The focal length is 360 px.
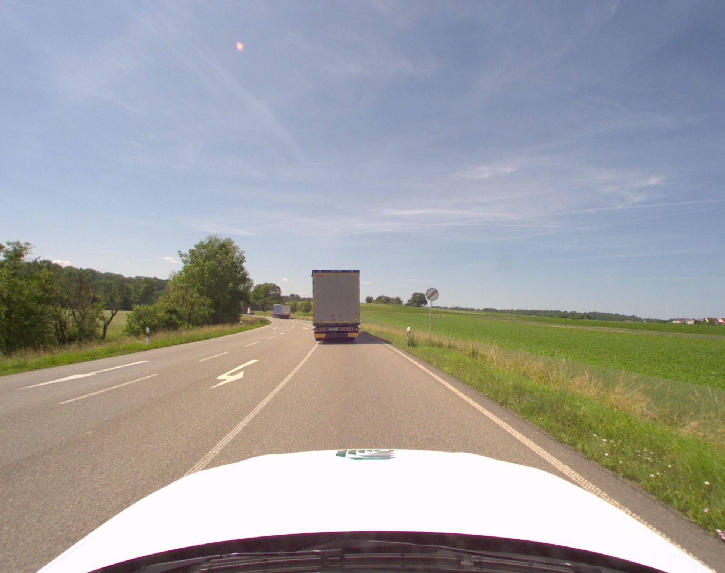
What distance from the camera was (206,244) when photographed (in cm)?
5545

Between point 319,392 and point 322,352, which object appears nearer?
point 319,392

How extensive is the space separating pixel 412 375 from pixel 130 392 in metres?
6.30

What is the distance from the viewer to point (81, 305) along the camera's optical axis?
22565 millimetres

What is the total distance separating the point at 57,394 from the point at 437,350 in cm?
1169

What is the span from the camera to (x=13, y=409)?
5734 mm

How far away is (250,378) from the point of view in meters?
8.80

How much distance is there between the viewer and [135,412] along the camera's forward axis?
556 cm

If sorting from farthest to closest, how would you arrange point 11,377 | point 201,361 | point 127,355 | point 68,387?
1. point 127,355
2. point 201,361
3. point 11,377
4. point 68,387

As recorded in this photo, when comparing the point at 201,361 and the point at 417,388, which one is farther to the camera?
the point at 201,361

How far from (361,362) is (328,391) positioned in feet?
14.3

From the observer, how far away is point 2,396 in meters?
6.82

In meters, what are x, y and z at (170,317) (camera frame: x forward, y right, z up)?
(33.40, -18.02, -2.89)

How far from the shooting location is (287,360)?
12387 mm

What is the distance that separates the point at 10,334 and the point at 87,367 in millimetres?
11153

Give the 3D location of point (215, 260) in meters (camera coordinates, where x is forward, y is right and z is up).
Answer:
(55.83, -22.80, 3.88)

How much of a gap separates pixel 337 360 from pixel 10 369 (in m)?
9.63

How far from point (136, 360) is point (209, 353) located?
2893 mm

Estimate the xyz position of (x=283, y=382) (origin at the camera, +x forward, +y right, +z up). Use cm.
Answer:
(807, -183, -219)

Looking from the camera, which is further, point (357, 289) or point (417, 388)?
point (357, 289)

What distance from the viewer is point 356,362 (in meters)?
11.5

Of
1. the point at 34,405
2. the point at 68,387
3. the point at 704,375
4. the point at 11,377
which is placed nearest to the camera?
the point at 34,405

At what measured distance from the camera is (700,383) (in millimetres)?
17520
